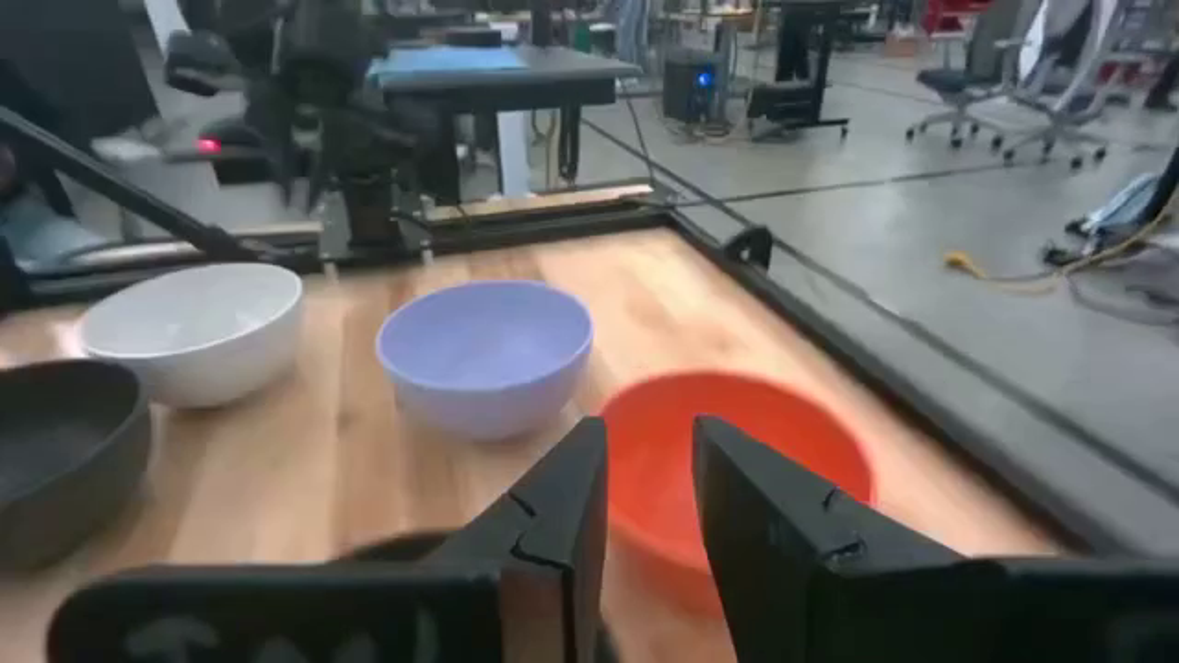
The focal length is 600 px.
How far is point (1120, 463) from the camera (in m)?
1.580
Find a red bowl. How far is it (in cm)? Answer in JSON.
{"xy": [649, 413], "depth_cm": 36.7}
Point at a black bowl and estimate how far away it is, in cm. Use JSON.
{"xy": [76, 420], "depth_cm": 38.9}
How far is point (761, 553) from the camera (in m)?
0.074
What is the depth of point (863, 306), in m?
2.292
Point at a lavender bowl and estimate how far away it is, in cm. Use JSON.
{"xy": [485, 343], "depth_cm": 48.2}
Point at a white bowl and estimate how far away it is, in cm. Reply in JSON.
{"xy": [198, 328], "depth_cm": 51.4}
